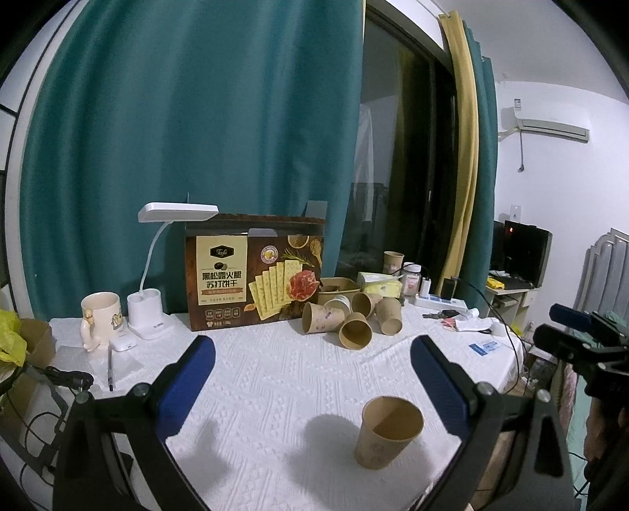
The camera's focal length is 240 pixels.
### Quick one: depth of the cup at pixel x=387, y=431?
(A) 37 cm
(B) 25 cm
B

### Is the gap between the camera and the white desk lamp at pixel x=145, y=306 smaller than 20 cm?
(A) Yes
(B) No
B

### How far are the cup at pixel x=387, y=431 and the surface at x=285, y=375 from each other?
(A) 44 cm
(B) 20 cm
B

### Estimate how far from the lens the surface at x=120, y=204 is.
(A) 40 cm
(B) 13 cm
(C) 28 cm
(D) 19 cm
A

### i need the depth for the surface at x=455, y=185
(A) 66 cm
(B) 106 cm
B

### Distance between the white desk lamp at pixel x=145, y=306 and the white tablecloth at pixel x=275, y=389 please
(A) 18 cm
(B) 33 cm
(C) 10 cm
B

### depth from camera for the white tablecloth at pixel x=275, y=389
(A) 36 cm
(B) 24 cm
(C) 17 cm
A

